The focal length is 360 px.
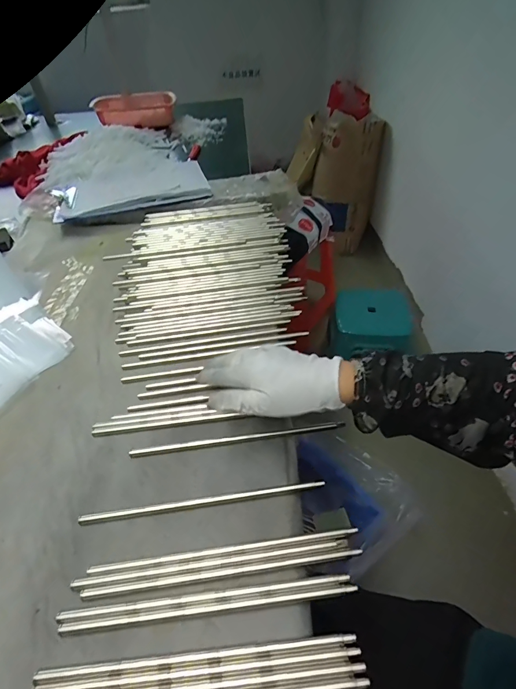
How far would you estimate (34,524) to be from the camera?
0.33 meters

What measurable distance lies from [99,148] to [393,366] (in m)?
1.04

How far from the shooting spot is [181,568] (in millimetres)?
296

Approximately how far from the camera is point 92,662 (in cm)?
25.8

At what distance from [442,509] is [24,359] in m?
1.15

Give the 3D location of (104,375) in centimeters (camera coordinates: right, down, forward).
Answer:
(-19.7, 4.0, 46.2)

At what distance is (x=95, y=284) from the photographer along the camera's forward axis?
23.84 inches

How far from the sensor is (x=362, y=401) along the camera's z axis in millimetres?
319

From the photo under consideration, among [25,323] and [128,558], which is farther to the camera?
[25,323]

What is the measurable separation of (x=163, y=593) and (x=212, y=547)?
1.88 inches

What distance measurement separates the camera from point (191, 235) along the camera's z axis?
1.974ft

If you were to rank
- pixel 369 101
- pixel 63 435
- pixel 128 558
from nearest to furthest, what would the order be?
pixel 128 558, pixel 63 435, pixel 369 101

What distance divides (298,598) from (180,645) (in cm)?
9.1

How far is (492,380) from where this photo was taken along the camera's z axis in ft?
0.99

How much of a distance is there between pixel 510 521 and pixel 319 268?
1.14m

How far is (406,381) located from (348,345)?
37.10 inches

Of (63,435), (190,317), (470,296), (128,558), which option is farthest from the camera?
(470,296)

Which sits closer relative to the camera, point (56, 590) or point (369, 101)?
point (56, 590)

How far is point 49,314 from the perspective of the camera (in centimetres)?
56.3

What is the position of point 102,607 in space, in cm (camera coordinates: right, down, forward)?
(-12.1, 20.4, 28.1)

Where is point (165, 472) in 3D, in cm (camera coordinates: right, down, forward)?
(-9.3, 12.7, 36.0)

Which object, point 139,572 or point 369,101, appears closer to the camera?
point 139,572

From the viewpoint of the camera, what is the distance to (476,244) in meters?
1.20
